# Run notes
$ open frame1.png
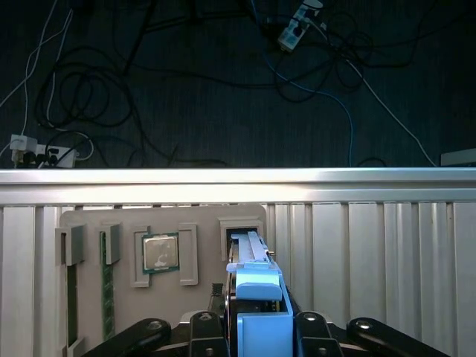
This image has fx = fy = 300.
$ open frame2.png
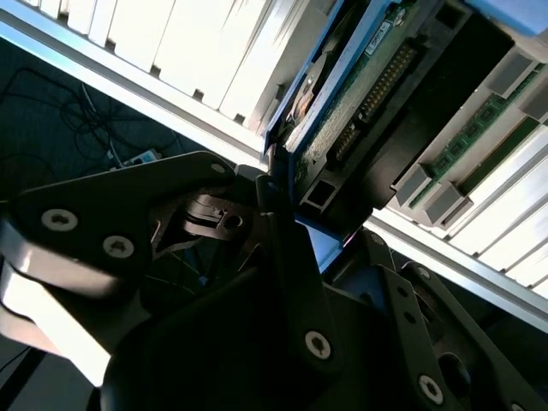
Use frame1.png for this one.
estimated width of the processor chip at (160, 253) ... 35 mm
